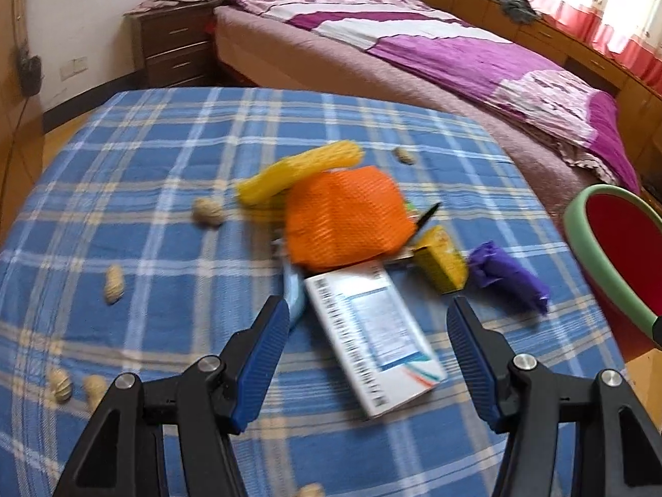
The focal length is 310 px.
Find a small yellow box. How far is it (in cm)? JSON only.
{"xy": [440, 261], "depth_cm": 20.0}
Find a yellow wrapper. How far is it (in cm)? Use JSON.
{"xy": [299, 172], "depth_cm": 18.5}
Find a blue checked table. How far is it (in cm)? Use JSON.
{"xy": [161, 169], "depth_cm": 23.6}
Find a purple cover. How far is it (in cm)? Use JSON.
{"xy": [427, 42], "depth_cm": 93.9}
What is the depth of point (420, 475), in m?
0.126
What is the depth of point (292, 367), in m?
0.158
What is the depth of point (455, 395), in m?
0.164
